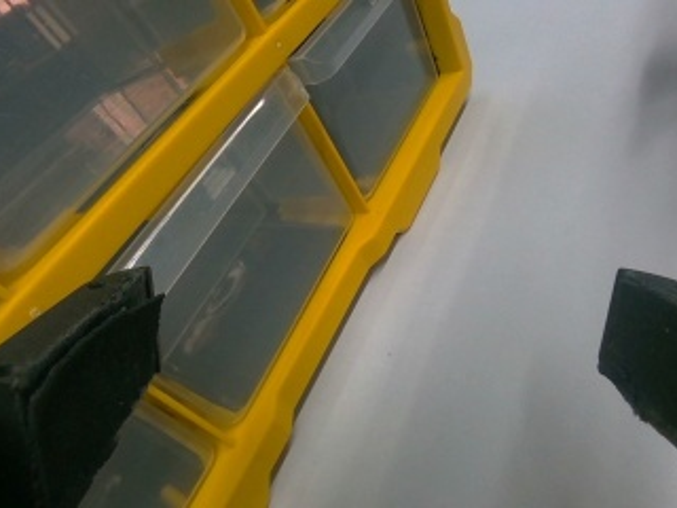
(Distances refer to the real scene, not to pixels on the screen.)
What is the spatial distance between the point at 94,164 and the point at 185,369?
7.2cm

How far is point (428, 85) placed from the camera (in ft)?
0.902

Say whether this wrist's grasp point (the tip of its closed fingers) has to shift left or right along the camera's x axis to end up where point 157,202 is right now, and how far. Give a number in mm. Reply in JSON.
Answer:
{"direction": "left", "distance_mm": 64}

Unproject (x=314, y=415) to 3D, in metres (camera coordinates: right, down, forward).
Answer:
(-0.010, 0.070, 0.197)

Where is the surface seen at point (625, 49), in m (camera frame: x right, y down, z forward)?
(0.167, -0.119, 0.265)

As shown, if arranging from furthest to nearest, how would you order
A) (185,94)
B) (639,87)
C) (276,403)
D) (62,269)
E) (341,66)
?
(639,87) → (341,66) → (276,403) → (185,94) → (62,269)

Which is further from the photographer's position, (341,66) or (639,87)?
(639,87)

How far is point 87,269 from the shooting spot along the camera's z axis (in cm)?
12.4

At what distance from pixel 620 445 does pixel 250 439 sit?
0.125 m

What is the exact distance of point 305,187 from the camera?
199 mm

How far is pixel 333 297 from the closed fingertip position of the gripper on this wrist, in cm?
9.4

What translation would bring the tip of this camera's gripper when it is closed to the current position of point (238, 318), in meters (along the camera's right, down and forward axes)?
(-0.047, 0.017, 0.060)

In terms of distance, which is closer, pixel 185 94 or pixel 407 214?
pixel 185 94

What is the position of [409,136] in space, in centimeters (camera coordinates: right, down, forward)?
(4.0, -6.7, 26.1)

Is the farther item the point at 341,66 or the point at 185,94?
the point at 341,66

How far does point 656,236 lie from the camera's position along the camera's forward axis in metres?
0.182

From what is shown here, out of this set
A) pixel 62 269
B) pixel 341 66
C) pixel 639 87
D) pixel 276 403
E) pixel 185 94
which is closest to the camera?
pixel 62 269

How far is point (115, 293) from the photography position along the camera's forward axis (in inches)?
3.05

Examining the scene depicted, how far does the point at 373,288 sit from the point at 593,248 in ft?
0.326

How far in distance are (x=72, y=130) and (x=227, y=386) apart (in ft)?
0.328

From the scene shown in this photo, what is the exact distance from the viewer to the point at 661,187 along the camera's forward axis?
19.6 cm

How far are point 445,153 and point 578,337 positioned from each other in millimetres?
143

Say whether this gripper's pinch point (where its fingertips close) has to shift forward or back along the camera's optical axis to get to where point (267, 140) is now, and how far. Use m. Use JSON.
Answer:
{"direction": "forward", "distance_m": 0.051}

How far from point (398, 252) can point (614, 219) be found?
0.322 feet

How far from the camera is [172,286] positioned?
5.83 inches

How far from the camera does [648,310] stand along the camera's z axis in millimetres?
81

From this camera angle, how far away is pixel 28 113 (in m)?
0.115
